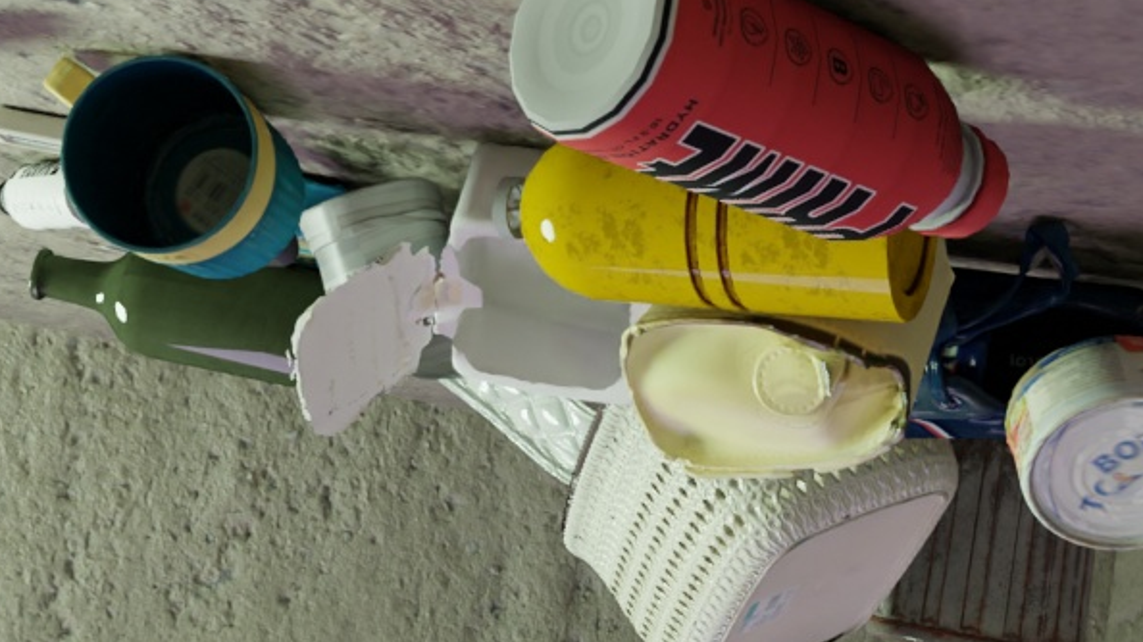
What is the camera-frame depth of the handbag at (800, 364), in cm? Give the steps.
Opposite edges: (623, 373), (947, 301)
Real size across the line of sight ≈ 13.6 cm
Size in the image = √((947 - 623)² + (373 - 301)²) = 332 px
Focal length ≈ 1770 px
Depth = focal length · real size / size in the image = 1770 · 13.6 / 332 = 72.5 cm
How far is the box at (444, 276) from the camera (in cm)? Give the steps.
Opposite edges: (295, 324), (629, 324)
Real size across the line of sight ≈ 14.9 cm
Size in the image = 629 - 295 = 334 px
Depth = focal length · real size / size in the image = 1770 · 14.9 / 334 = 79.0 cm
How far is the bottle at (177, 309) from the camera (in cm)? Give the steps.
Opposite edges: (30, 277), (322, 294)
Real size across the line of sight ≈ 17.2 cm
Size in the image = √((322 - 30)² + (294 - 277)²) = 292 px
Depth = focal length · real size / size in the image = 1770 · 17.2 / 292 = 104.3 cm
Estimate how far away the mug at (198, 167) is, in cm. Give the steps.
Opposite edges: (61, 173), (303, 173)
Real size across the line of sight ≈ 10.5 cm
Size in the image = 303 - 61 = 242 px
Depth = focal length · real size / size in the image = 1770 · 10.5 / 242 = 76.8 cm
